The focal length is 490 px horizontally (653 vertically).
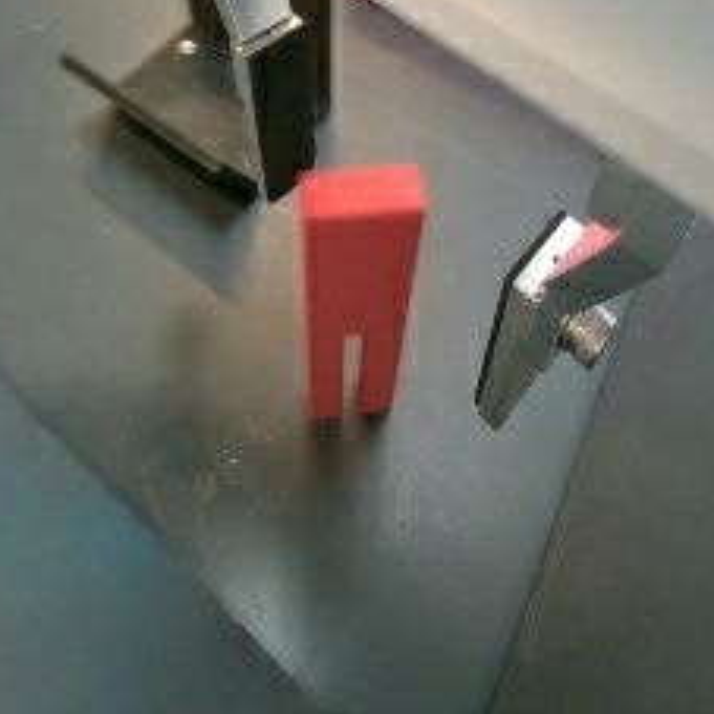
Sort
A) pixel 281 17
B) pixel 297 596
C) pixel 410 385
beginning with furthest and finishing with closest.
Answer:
pixel 410 385 > pixel 297 596 > pixel 281 17

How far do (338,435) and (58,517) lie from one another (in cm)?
11.7

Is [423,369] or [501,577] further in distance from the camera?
[423,369]

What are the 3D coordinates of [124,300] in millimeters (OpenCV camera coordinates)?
(-123, -22, 260)

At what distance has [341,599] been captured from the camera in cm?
20.4

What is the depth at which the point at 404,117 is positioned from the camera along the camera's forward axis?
1.087ft

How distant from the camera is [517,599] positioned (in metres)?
0.207

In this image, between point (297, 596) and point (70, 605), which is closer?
point (70, 605)

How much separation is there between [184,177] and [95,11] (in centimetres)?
15.9

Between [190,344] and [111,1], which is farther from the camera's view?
[111,1]

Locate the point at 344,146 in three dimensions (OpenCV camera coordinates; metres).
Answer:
(-0.008, -0.102, 0.317)

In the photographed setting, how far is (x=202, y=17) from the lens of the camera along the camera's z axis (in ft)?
1.117

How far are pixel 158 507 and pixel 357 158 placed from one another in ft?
0.639

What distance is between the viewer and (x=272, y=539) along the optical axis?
0.213 metres

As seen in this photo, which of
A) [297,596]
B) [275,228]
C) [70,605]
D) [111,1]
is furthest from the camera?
[111,1]

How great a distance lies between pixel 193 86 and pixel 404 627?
0.280m

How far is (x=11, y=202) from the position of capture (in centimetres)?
28.5

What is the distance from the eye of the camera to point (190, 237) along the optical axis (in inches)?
11.02

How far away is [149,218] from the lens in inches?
11.20

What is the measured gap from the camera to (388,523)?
0.714ft

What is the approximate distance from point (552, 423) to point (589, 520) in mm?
48

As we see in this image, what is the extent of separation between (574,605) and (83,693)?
0.171 m

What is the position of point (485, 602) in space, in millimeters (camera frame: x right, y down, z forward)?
(55, 78, 206)
